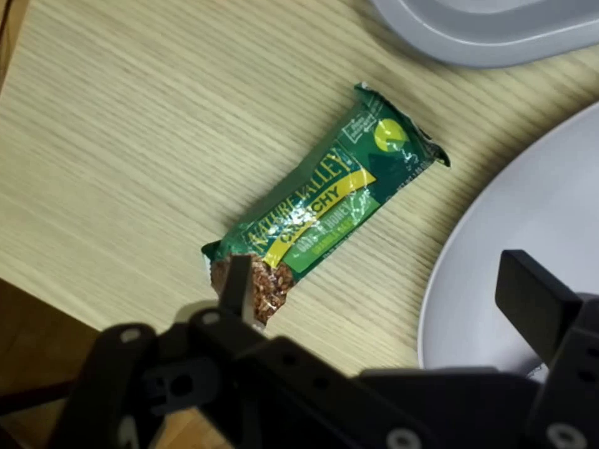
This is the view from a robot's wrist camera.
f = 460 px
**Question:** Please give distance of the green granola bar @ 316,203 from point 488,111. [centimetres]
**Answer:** 8.9 centimetres

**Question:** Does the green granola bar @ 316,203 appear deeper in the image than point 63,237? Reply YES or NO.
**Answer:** NO

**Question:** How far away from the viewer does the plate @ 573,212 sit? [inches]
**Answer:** 8.6 inches

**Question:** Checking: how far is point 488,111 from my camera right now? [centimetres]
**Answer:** 21.1 centimetres

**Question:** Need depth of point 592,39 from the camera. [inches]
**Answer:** 7.2 inches

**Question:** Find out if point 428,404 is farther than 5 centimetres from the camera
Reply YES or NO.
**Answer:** YES

